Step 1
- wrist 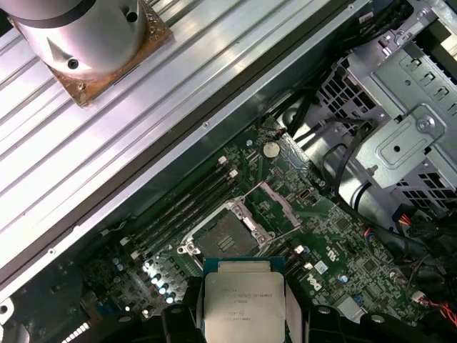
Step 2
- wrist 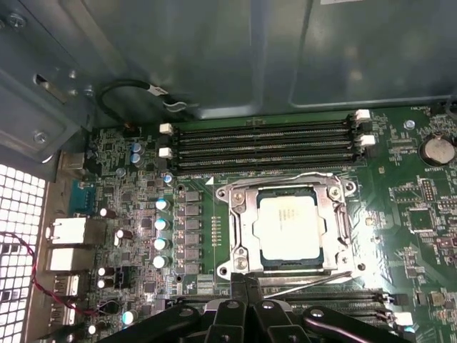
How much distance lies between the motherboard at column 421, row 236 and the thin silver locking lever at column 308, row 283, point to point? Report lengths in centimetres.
8.5 cm
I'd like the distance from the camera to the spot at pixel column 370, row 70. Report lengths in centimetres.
18.0 cm
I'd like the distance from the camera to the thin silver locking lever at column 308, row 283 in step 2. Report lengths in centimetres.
19.0 cm
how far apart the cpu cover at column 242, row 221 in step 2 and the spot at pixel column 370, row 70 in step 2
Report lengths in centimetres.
13.1 cm
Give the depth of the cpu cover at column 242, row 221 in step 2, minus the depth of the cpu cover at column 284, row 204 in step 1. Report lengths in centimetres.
-13.8 cm
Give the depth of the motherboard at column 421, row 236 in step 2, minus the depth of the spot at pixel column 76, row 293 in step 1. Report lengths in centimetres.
-8.6 cm
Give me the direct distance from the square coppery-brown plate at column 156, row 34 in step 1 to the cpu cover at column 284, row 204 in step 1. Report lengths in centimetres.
27.6 cm
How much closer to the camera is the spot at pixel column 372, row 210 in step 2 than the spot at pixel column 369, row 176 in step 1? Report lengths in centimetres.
6.6 cm
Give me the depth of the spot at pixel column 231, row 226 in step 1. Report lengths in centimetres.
33.7 cm
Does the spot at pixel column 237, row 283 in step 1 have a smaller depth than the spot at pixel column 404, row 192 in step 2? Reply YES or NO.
YES
